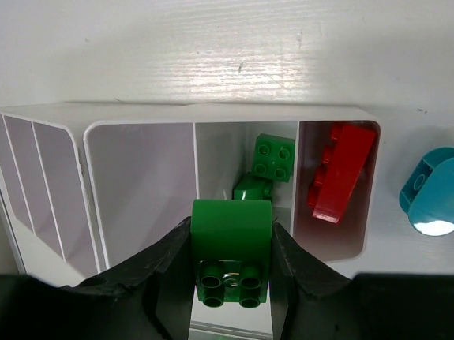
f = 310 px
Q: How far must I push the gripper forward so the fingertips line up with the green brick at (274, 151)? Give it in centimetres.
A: 9.7 centimetres along the approach axis.
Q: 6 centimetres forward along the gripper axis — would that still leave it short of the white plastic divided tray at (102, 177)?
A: no
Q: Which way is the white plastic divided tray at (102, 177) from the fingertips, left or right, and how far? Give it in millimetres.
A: That's 68 millimetres left.
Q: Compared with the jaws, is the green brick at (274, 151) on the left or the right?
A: Right!
